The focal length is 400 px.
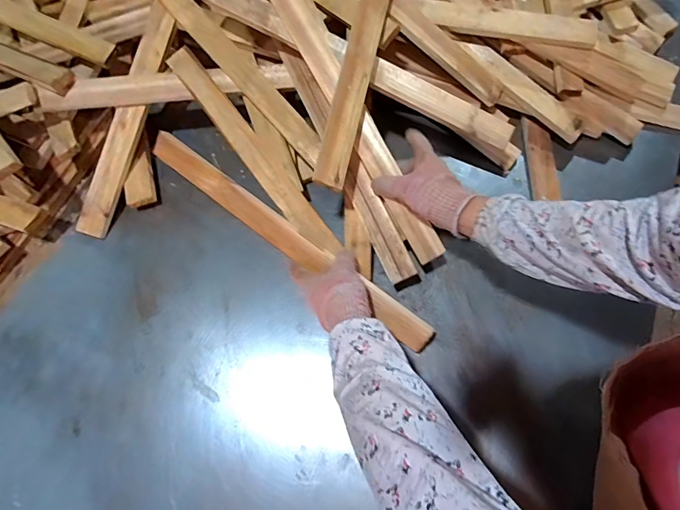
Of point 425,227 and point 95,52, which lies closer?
point 425,227

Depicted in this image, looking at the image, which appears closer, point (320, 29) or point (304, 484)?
point (304, 484)

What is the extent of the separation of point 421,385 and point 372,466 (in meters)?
0.089

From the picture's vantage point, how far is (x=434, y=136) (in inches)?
27.50

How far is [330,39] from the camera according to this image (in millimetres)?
570

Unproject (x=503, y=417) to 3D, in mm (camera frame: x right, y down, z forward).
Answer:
(221, 218, 512)

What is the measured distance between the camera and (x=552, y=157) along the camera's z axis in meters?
0.633

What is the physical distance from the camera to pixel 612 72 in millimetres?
582

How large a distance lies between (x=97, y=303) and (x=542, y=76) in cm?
78.8

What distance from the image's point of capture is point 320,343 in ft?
1.915

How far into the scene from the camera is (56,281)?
0.640m

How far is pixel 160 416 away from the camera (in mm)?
555

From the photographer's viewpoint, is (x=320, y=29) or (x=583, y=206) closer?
(x=583, y=206)

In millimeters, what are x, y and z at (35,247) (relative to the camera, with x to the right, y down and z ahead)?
(-461, -11, 661)

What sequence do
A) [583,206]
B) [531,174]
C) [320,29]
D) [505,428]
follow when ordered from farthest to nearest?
1. [531,174]
2. [320,29]
3. [505,428]
4. [583,206]

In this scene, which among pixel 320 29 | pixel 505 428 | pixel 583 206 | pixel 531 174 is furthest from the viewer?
pixel 531 174

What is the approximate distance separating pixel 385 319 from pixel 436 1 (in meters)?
0.502

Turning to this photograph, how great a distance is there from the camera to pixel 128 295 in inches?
24.61

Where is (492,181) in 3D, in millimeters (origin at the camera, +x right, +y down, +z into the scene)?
(260, -124, 647)

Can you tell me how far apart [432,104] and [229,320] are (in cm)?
43.2

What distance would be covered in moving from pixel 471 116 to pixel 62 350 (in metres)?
0.664

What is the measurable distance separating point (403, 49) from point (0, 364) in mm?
748

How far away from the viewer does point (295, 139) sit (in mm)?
608
